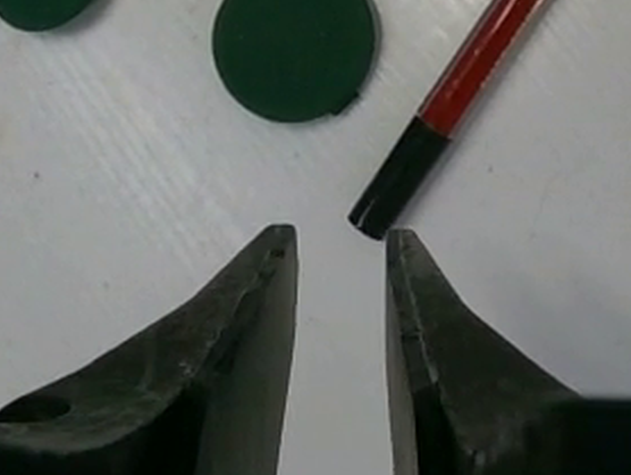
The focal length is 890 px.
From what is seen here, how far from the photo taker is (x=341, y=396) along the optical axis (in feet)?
0.949

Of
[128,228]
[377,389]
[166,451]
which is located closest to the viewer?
[166,451]

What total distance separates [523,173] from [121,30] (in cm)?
14.1

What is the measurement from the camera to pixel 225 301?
11.2cm

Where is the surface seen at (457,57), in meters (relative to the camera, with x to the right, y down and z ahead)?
(0.041, -0.052, 0.254)

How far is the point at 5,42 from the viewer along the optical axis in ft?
1.026

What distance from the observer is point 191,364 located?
3.60 inches

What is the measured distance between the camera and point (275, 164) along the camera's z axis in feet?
0.936

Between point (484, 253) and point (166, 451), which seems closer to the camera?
point (166, 451)

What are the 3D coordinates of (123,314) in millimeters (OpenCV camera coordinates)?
(-64, 25, 312)

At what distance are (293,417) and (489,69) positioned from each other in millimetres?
127

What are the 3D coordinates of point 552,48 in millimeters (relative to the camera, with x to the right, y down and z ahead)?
(69, -55, 252)

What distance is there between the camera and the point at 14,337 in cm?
32.8

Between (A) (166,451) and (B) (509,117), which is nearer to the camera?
(A) (166,451)

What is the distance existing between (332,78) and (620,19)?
87 millimetres

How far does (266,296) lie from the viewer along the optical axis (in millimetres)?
132

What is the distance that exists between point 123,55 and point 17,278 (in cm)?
8.9

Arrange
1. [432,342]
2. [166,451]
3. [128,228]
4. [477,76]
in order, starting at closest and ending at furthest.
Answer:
[166,451]
[432,342]
[477,76]
[128,228]

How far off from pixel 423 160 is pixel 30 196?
0.469 feet

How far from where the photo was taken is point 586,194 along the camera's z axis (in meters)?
0.255

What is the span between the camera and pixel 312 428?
29.4 centimetres

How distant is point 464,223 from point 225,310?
170 millimetres
